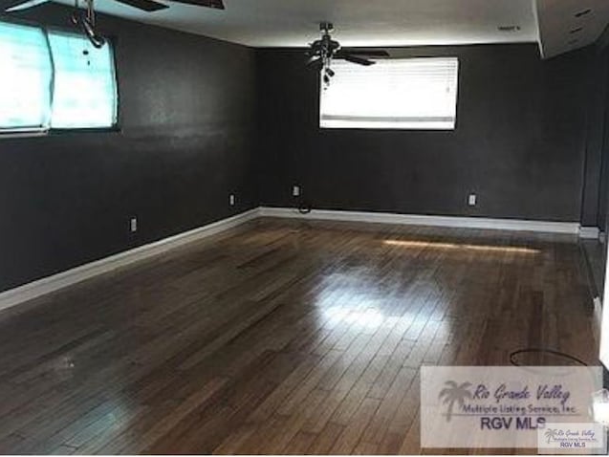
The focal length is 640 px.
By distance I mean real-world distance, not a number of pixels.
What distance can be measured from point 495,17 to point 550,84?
2.46m

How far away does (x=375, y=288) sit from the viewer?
5.39 metres

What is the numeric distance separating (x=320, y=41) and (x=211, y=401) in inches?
163

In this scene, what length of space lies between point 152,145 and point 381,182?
3368 millimetres

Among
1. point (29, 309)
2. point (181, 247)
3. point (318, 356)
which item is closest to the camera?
point (318, 356)

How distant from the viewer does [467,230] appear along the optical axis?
26.5 ft

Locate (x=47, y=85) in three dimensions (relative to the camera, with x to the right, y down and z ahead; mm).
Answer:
(-2049, -1139, 5120)

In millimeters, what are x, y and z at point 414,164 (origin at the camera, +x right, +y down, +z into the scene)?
(1454, -841, 8501)

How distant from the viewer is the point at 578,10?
14.6 feet

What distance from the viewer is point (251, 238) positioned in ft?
24.8

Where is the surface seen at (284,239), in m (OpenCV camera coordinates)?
(-0.23, 0.13, 7.50)

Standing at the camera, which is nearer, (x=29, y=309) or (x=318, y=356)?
(x=318, y=356)

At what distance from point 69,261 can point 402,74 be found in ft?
16.3

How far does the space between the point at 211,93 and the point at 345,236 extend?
233cm

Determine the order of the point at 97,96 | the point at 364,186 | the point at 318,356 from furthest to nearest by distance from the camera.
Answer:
the point at 364,186, the point at 97,96, the point at 318,356

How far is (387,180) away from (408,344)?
15.8 feet

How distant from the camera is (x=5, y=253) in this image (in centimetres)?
475

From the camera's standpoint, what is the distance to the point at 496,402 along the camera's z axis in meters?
3.26

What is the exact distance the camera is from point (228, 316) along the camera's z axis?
459 cm

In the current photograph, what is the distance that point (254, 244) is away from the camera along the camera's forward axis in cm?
721

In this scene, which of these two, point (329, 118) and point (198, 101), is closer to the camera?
point (198, 101)

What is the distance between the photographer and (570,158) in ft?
25.7

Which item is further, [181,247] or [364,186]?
[364,186]
